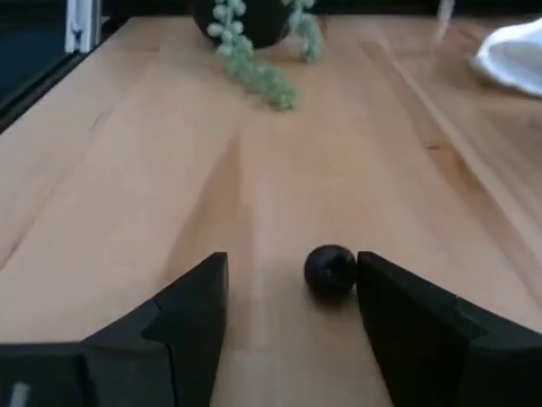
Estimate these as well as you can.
Estimate the camera's range to the tiny dark berry at <330, 271>. Use inches. No need to be exact. 4 inches.
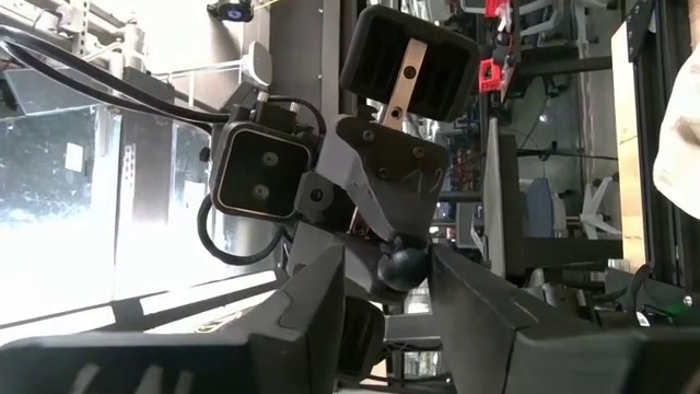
Estimate the camera's range to the small dark berry at <405, 264>. Use inches. No need to be exact. 4 inches.
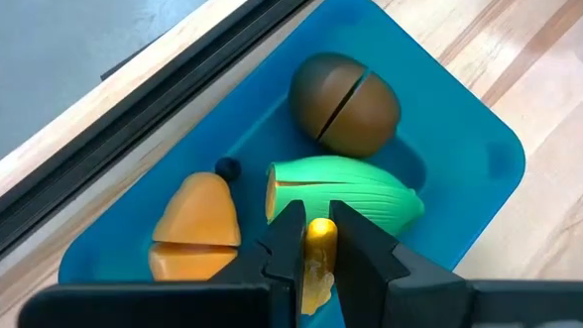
Estimate the camera's range to the brown kiwi at <345, 98>. Use inches. No need to be exact. 7 inches.
